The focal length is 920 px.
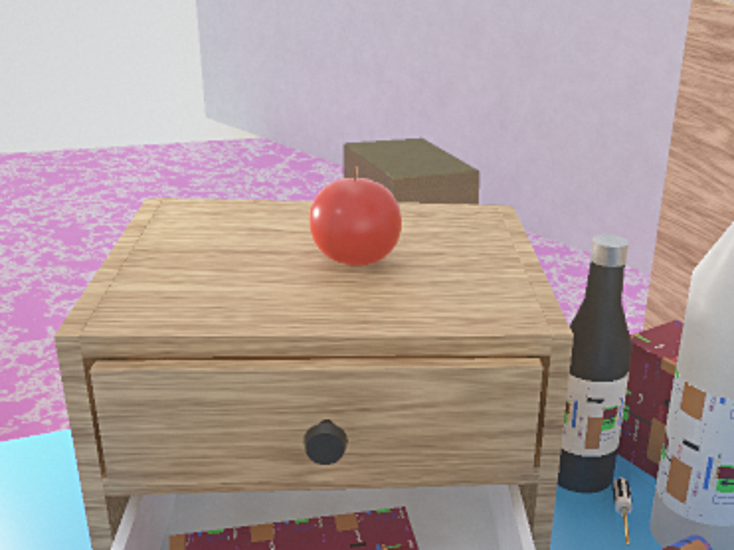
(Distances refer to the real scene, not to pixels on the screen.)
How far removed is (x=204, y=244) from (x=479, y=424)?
0.885ft

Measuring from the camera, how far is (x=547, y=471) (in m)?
0.63

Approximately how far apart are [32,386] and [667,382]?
2.33 meters

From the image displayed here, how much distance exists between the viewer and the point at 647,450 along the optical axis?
0.81 meters

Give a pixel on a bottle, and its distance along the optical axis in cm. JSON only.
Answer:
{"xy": [596, 372], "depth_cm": 74.8}

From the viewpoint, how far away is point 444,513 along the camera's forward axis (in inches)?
29.35

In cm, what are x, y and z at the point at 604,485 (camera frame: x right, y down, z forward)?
(21.4, 19.0, 79.6)

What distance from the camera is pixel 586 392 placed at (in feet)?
2.48

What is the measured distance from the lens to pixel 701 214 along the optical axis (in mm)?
2299

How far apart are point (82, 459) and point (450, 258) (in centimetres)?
29.8

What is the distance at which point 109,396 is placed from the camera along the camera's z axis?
1.942 feet

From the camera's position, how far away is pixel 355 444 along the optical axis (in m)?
0.61

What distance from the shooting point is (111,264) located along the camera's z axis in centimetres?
69.9

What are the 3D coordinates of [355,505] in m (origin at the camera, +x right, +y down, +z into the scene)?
(-0.009, 0.192, 0.759)
